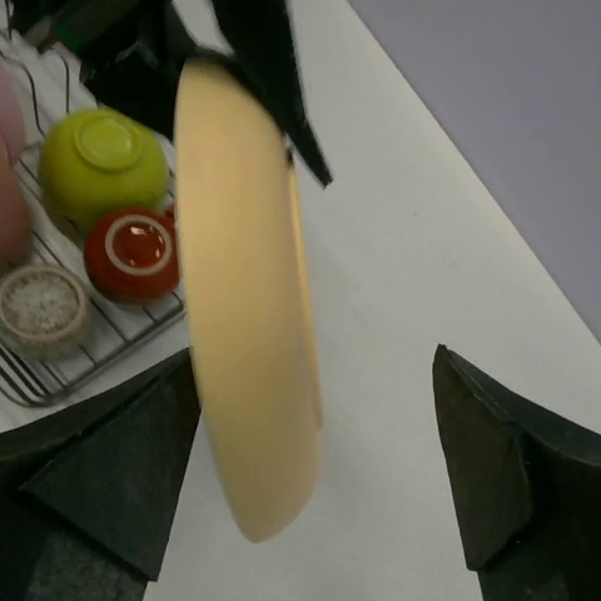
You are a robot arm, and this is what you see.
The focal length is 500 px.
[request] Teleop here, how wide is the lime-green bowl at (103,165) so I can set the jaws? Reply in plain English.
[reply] Around 10.3 cm across.
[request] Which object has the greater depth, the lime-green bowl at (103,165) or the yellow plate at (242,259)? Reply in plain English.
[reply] That's the lime-green bowl.
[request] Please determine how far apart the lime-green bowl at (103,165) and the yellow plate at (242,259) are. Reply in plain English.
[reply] Best guess: 32.4 cm.
